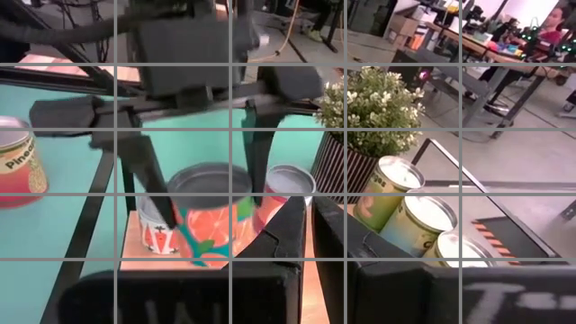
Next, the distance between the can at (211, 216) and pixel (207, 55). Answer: Roughly 0.10 m.
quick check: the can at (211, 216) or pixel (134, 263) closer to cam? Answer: The can at (211, 216).
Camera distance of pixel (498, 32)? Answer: Roughly 3.06 m.
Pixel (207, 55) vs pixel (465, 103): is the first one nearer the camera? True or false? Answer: True.
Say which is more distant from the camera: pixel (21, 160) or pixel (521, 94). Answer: Pixel (521, 94).
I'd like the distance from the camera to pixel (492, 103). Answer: Roughly 3.31 m.
